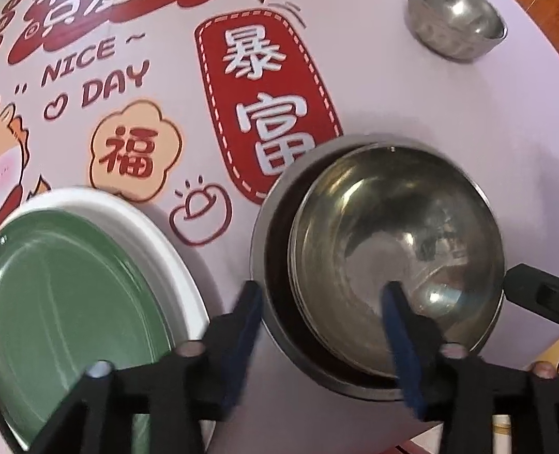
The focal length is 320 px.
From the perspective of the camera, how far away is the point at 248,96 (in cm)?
24.1

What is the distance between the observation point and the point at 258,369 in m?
0.19

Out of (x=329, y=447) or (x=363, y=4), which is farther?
(x=363, y=4)

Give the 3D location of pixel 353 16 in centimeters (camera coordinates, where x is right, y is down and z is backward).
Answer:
(7.2, -22.2, -27.5)

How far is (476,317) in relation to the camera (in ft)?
0.47

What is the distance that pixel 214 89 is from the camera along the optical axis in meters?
0.24

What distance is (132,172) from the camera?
22.1 centimetres

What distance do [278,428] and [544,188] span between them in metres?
0.32

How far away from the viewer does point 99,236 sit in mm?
163

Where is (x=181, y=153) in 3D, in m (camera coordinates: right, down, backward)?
(-0.074, -0.054, -0.226)

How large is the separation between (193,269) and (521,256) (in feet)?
0.86

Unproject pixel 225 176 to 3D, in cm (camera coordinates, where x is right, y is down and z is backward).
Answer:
(-3.9, -3.5, -22.2)

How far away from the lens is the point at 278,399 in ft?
0.61

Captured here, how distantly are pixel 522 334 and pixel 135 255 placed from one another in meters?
0.30

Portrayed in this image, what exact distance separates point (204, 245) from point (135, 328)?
74 millimetres

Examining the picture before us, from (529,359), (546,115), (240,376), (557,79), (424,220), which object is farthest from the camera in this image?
(557,79)

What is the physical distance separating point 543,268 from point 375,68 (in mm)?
244

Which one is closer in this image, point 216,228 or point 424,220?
point 424,220

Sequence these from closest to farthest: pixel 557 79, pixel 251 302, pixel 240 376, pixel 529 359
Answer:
pixel 240 376 → pixel 251 302 → pixel 529 359 → pixel 557 79

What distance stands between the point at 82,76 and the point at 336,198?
27.6cm

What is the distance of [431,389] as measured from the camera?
6.6 cm

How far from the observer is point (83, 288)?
0.16 meters

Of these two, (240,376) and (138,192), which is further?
(138,192)
